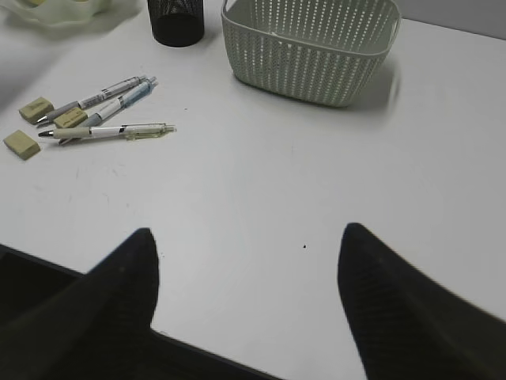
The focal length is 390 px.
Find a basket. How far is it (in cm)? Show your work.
Position in the image: (308, 55)
Edge pixels: (227, 53), (387, 53)
Size in pixels = 387 - 227 = 160 px
Real size ≈ 19.0 cm
Depth = focal length × real size / size in pixels = 390 × 19.0 / 160 = 46.3 cm
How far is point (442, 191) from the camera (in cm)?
42.2
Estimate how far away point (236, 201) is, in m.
0.399
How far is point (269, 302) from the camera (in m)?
0.338
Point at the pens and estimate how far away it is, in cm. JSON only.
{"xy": [103, 115], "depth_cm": 45.5}
